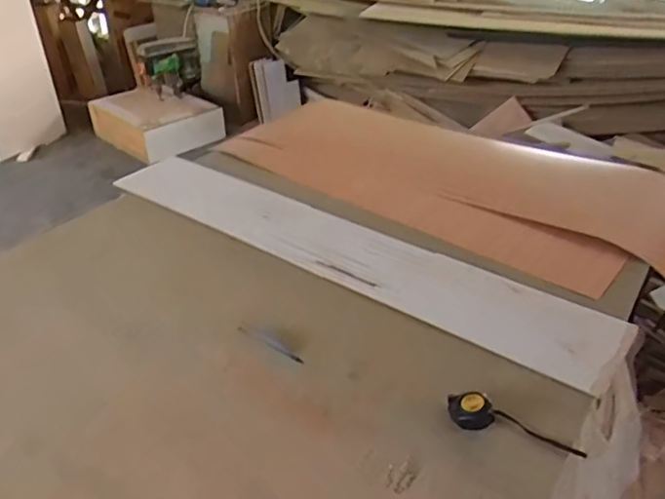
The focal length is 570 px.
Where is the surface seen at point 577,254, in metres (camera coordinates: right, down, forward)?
(0.550, 0.012, 1.275)

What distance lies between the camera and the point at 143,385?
36.15 inches

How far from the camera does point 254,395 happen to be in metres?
0.907

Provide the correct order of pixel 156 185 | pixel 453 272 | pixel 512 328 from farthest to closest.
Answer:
pixel 156 185 > pixel 453 272 > pixel 512 328

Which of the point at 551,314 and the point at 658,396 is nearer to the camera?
the point at 551,314

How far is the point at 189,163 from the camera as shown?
1.580 meters

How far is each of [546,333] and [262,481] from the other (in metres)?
0.568

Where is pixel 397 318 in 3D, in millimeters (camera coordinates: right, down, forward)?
(122, 130, 1073)

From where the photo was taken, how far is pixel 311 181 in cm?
184.6

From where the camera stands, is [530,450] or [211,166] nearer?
[530,450]

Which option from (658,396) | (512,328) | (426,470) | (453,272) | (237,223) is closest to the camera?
(426,470)

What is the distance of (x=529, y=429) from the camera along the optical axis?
0.853 meters

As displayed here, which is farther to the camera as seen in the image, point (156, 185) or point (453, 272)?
point (156, 185)

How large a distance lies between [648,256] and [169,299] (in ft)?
5.462

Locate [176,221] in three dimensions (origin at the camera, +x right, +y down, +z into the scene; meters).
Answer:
(-0.378, -0.068, 1.384)

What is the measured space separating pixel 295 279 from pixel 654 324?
1061 millimetres

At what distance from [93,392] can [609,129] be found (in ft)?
6.926

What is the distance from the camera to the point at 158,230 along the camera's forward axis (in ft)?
4.442

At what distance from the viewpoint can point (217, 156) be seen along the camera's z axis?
164.7cm

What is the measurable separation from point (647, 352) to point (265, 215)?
54.46 inches

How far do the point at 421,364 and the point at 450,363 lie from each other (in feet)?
0.173

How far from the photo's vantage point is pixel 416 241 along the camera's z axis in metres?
1.265

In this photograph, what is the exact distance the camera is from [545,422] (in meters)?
0.854
